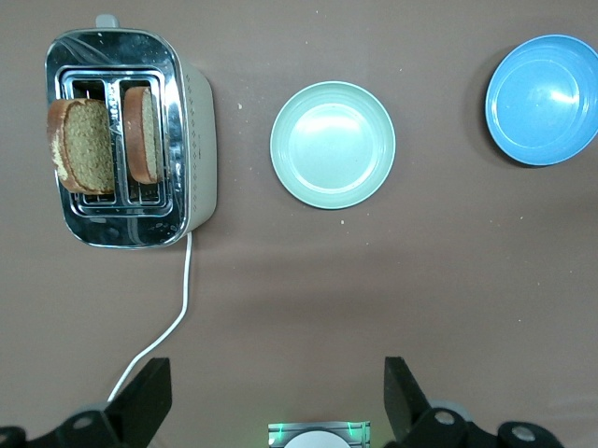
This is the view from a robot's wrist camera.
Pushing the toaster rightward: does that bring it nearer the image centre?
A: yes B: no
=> A: yes
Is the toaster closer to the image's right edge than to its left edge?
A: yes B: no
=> B: no
